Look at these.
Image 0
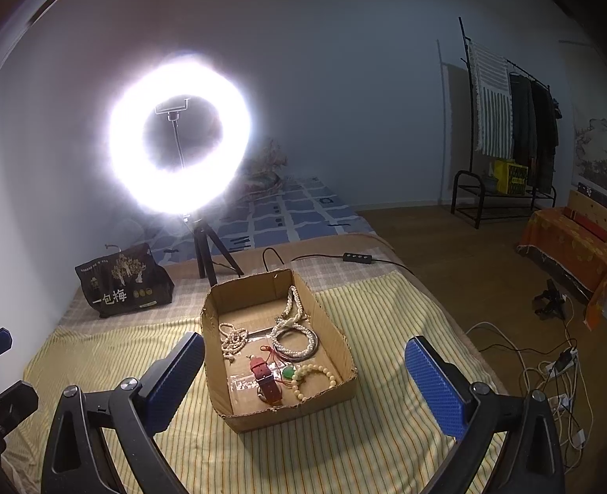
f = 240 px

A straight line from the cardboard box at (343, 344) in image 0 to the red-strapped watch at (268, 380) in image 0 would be 10.4 centimetres long.
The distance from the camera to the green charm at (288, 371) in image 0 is 30.3 centimetres.
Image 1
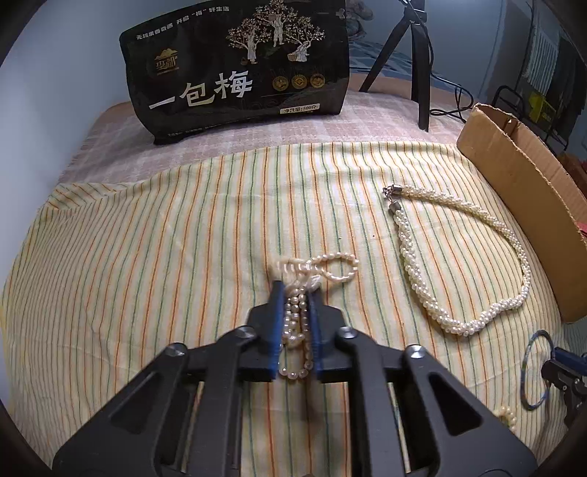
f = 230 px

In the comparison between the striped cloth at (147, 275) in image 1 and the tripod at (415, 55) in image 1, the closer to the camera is the striped cloth.
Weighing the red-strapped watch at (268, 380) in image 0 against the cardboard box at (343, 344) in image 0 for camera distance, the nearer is the red-strapped watch.
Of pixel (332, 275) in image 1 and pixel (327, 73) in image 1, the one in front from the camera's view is pixel (332, 275) in image 1.
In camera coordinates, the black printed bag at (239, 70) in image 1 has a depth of 17.8 centimetres.
